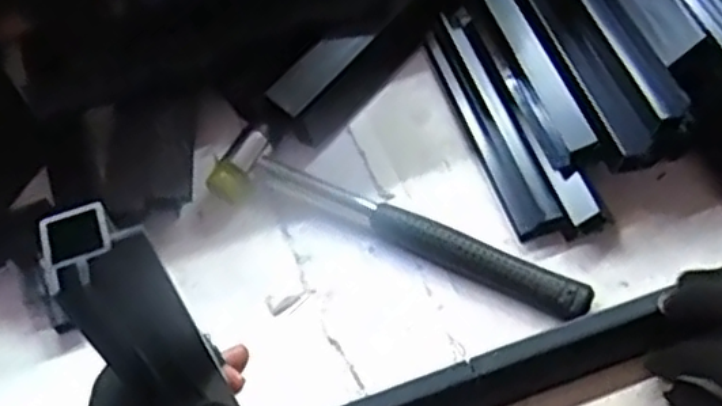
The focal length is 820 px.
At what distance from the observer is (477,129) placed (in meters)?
0.527

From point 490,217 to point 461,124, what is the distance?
0.228ft

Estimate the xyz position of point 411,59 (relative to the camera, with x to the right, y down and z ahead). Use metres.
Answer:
(0.035, -0.101, 0.573)

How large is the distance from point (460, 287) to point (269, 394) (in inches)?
4.89

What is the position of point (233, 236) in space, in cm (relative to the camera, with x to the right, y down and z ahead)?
(-7.9, 2.1, 50.5)

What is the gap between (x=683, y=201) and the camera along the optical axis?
50.3cm

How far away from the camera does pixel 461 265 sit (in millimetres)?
476

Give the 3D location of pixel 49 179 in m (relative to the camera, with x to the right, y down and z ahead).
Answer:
(-0.196, -0.015, 0.518)

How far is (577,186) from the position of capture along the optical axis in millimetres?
481

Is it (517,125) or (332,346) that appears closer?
(332,346)

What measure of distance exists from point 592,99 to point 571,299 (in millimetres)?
121

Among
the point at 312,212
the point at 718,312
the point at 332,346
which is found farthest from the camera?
the point at 312,212

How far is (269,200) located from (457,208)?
0.386ft

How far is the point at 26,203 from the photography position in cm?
50.8

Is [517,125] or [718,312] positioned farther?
[517,125]

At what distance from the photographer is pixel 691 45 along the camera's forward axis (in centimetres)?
45.6

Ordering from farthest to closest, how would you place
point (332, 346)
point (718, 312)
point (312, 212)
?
1. point (312, 212)
2. point (332, 346)
3. point (718, 312)

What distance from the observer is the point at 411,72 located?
569 millimetres

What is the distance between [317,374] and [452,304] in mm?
86

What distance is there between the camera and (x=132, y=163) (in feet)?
1.713

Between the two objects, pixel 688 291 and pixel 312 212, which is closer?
pixel 688 291

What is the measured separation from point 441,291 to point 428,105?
14.1 cm

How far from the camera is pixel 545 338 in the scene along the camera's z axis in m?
0.438
